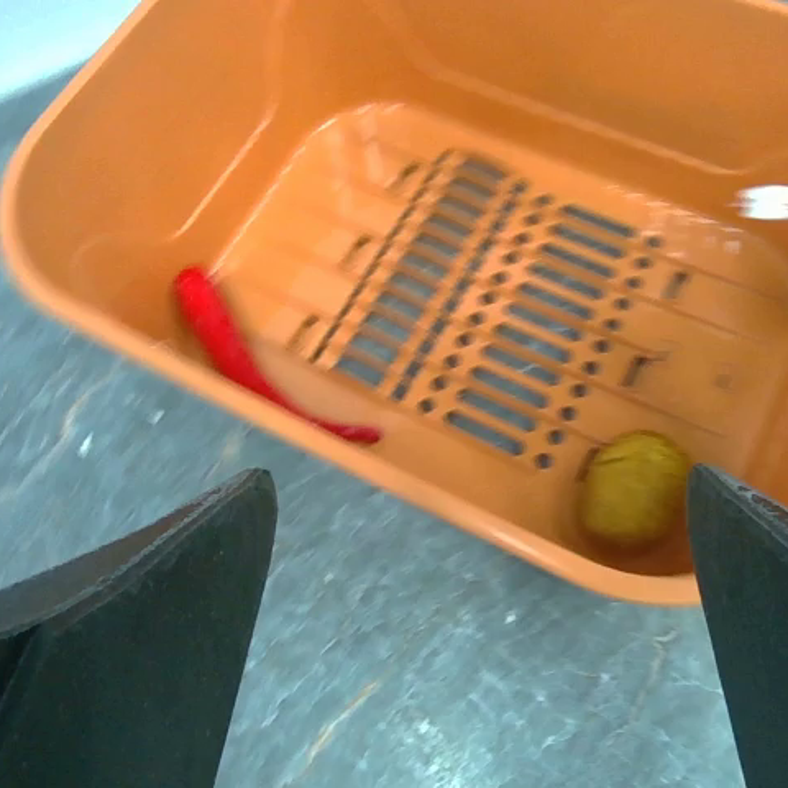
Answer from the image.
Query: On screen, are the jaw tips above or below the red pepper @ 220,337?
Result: below
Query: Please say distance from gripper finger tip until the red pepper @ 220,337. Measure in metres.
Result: 0.305
